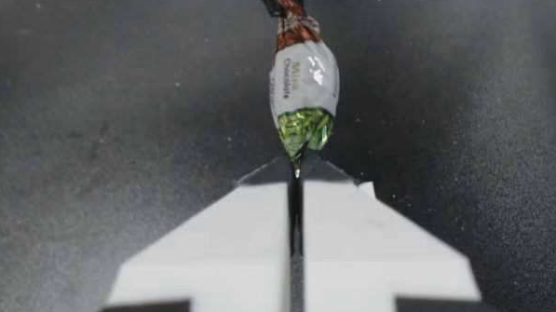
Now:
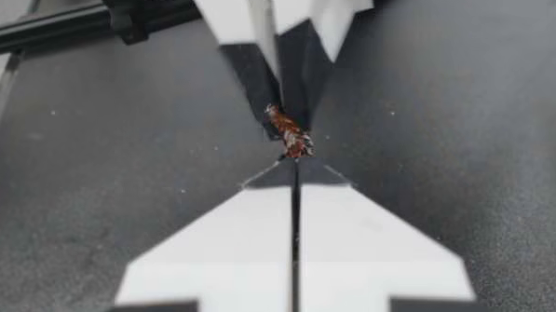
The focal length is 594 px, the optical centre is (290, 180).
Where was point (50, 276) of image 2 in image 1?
[57, 170]
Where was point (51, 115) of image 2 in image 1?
[36, 9]
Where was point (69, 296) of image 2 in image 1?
[78, 188]
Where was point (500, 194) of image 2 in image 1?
[482, 77]
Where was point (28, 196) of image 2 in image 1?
[25, 94]
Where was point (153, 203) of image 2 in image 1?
[149, 96]
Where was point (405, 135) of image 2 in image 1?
[392, 21]
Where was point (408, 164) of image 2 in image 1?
[395, 50]
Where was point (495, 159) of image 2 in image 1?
[479, 43]
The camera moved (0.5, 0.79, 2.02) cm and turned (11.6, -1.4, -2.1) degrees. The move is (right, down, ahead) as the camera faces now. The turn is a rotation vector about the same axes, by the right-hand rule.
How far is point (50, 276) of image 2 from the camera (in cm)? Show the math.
Match in image 1: (57, 170)
Lens distortion: small
With the camera's turn undone = (57, 170) rotated by (-11.6, 1.4, 2.1) degrees = (68, 283)
Disparity in x = 68 - 50 = 18 px
Pixels from centre = 68 - 290 = -222 px
Depth = (focal length · move right - pixels from centre · move ahead) / disparity = (594 · 0.5 - (-222) · 2.02) / 18 = (297 - (-448.44)) / 18 = 745.44 / 18 = 41.4 cm
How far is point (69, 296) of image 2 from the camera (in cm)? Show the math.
Match in image 1: (78, 188)
Lens distortion: small
With the camera's turn undone = (78, 188) rotated by (-11.6, 1.4, 2.1) degrees = (87, 302)
Disparity in x = 87 - 69 = 18 px
Pixels from centre = 87 - 290 = -203 px
Depth = (focal length · move right - pixels from centre · move ahead) / disparity = (594 · 0.5 - (-203) · 2.02) / 18 = (297 - (-410.06)) / 18 = 707.06 / 18 = 39.3 cm
